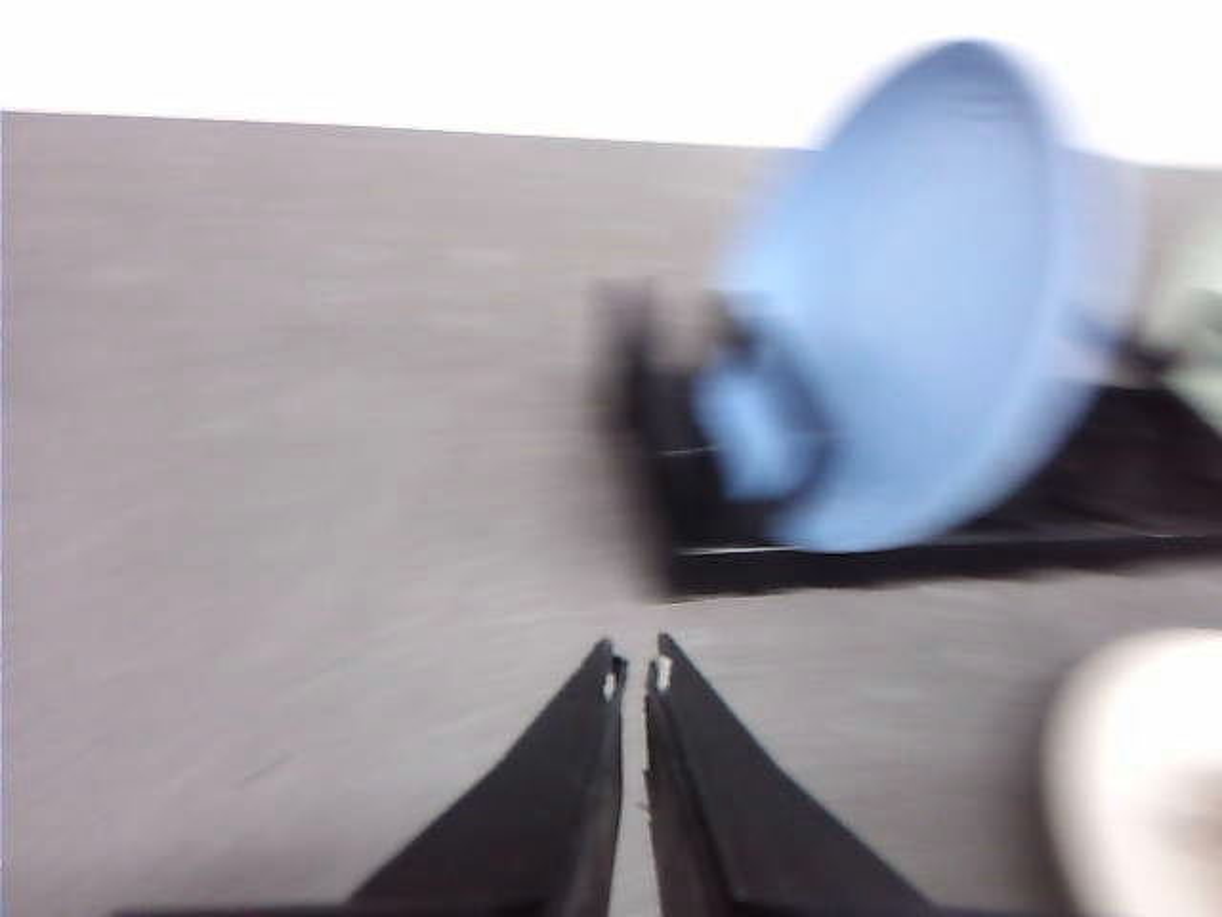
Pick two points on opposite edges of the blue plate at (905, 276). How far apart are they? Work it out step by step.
Actual size ≈ 17.2 cm
Edge pixels: (726, 460), (1080, 182)
Size in pixels = √((1080 − 726)² + (460 − 182)²) = 450 px
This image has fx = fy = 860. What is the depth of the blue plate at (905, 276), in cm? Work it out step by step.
Depth = focal length × actual size / size in pixels = 860 × 17.2 / 450 = 32.9 cm
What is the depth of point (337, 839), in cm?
25.8
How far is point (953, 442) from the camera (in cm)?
30.8
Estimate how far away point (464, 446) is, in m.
0.401
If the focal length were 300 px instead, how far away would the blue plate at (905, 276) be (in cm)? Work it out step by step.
Depth = focal length × actual size / size in pixels = 300 × 17.2 / 450 = 11.5 cm
